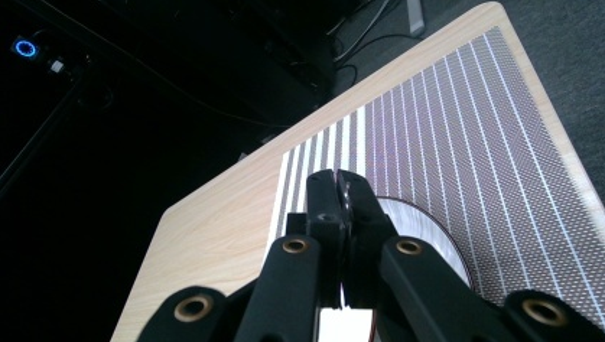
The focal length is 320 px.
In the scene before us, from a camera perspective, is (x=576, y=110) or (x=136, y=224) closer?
(x=576, y=110)

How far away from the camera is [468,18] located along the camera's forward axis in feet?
1.06

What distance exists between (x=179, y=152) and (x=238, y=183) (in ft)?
3.82

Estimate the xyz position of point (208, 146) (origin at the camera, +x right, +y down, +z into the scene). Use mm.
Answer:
(-517, -135, 1729)

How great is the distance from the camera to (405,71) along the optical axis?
0.36 metres

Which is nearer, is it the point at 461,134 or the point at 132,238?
the point at 461,134

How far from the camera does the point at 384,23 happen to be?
1.84 metres

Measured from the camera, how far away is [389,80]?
37.5 centimetres

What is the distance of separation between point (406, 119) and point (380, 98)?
61 millimetres

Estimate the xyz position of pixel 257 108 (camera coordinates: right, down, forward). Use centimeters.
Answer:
(-23.8, -32.9, 166.7)

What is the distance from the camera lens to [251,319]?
0.05 metres

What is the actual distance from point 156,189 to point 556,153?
1.49 meters

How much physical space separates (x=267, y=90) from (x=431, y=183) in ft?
4.85

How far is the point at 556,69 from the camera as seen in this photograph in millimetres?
934

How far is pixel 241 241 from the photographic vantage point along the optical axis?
444 millimetres

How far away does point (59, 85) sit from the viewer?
4.152ft

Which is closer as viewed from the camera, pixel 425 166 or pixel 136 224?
pixel 425 166
